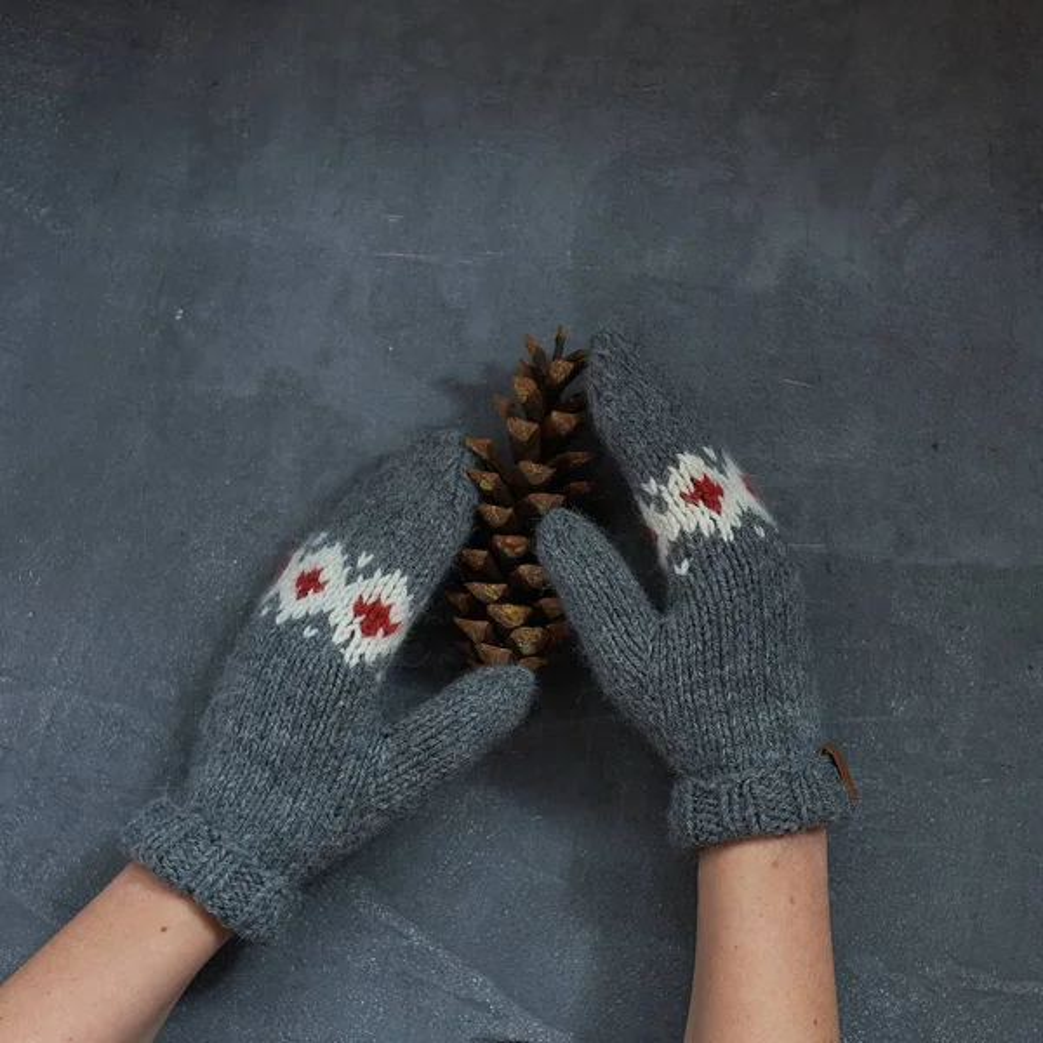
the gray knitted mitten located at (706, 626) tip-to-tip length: 24.9 centimeters
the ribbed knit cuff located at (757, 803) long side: 8.2 centimeters
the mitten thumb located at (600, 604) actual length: 10.7 centimeters
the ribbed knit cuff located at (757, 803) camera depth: 82.8 centimeters
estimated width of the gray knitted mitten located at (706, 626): 10.3 centimeters
